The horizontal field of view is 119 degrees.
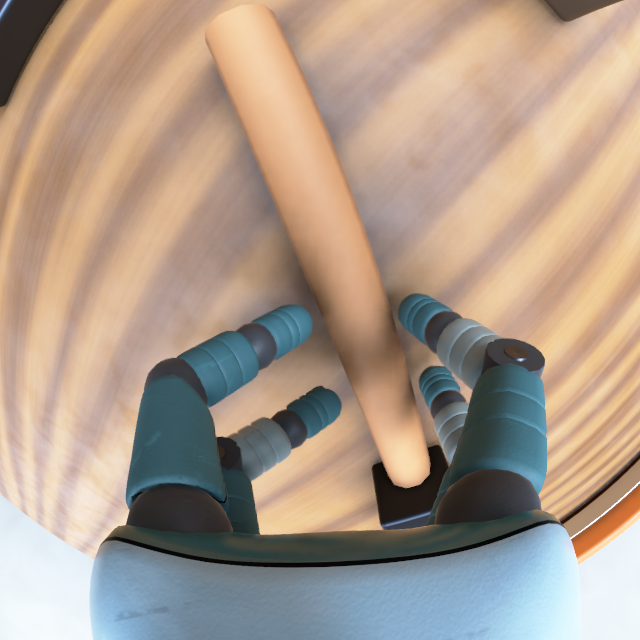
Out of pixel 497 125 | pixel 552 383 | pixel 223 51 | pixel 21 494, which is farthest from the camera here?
pixel 21 494

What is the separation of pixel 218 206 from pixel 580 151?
0.616 feet

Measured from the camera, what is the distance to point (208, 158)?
112 millimetres

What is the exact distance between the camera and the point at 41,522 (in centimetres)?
33.8

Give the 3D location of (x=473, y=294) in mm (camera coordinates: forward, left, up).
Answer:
(140, -77, 13)

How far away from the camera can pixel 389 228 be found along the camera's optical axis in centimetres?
12.7

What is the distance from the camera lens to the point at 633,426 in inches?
8.16

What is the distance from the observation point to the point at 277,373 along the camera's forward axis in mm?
159

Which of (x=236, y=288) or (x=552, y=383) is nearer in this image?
(x=236, y=288)

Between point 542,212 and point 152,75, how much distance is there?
19.8cm

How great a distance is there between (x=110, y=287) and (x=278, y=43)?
0.139 metres

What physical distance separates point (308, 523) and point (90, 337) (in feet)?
0.750

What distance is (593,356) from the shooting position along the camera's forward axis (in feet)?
0.523

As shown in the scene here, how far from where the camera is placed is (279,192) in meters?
0.096

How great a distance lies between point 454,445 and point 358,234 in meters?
0.081

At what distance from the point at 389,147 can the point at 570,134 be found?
0.105 meters

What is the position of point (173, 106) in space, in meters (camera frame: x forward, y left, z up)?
(0.101, 0.064, 0.093)

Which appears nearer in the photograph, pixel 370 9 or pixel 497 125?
pixel 370 9

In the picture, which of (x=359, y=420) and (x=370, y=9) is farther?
(x=359, y=420)

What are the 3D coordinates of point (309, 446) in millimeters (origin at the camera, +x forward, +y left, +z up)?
(184, 7, -80)

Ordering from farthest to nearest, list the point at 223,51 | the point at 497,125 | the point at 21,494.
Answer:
the point at 21,494
the point at 497,125
the point at 223,51

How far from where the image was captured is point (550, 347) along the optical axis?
15.5 cm

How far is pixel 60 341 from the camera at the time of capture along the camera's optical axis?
0.151 meters
